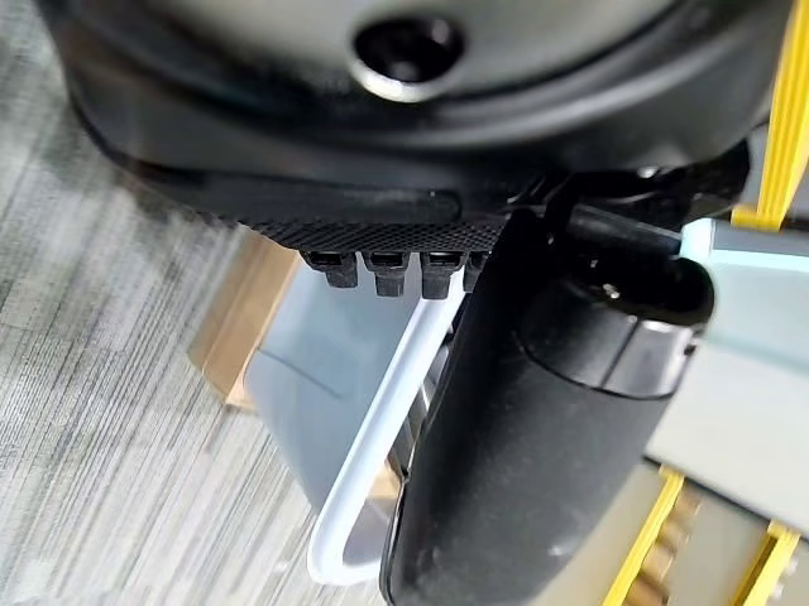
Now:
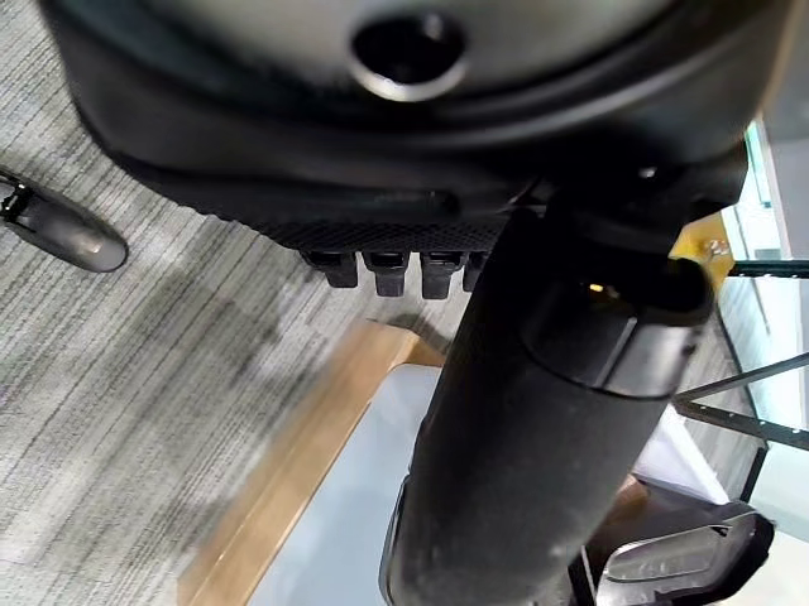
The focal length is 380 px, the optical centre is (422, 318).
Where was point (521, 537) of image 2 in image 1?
on the gripper
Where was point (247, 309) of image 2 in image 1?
hidden
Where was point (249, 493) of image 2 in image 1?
[227, 261]
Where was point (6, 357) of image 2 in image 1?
out of view
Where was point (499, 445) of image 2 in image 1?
on the gripper
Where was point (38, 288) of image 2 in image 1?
out of view
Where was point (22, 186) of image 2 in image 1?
out of view
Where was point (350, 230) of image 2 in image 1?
on the gripper
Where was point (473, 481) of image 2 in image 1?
on the gripper
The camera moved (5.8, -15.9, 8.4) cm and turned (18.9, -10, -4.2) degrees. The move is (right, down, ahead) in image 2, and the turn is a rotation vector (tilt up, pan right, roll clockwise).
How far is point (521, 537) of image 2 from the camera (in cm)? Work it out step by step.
Match in image 1: it moves with the camera, so can't triangulate
Estimated depth ~ 7.2 cm
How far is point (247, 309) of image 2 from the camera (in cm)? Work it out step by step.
Match in image 1: hidden, so can't triangulate
Estimated depth ~ 54.1 cm
